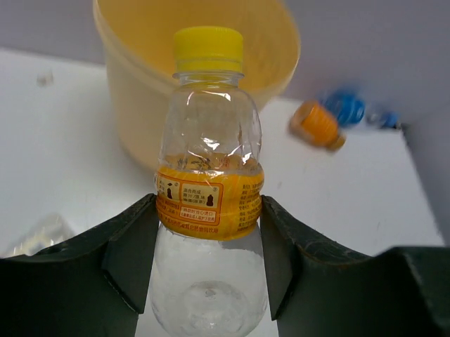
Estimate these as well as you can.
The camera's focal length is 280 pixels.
yellow-capped bottle position in the image: (209, 147)
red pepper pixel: Not in frame.
